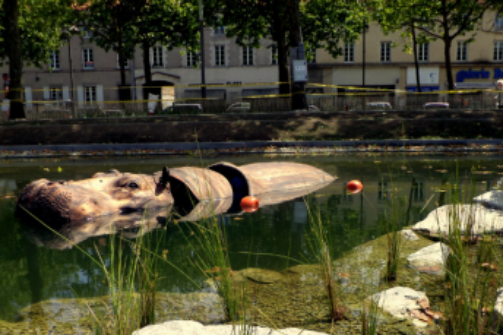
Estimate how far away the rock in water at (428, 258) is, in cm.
490.6
